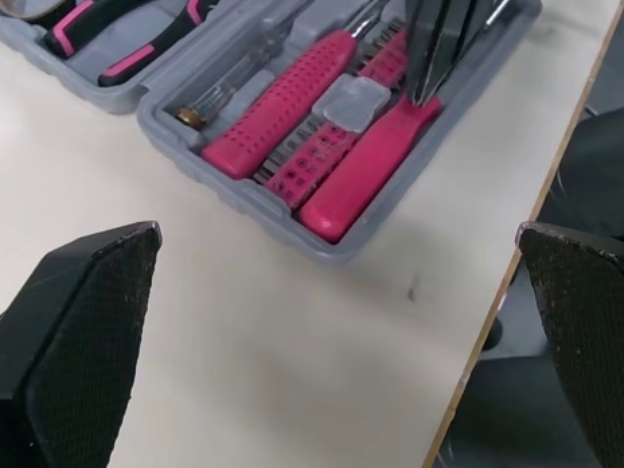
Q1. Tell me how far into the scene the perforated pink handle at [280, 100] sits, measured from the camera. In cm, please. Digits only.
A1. 24.7

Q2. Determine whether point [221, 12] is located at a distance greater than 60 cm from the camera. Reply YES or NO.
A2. NO

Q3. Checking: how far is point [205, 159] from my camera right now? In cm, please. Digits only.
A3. 23.3

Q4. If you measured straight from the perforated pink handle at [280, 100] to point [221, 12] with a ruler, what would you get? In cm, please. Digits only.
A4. 6.3

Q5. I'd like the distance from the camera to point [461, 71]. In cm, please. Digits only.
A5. 27.2

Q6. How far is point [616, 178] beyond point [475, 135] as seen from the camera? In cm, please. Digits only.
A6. 16.5

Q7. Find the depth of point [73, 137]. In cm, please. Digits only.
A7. 24.2

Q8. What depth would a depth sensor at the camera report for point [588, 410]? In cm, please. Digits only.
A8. 8.4

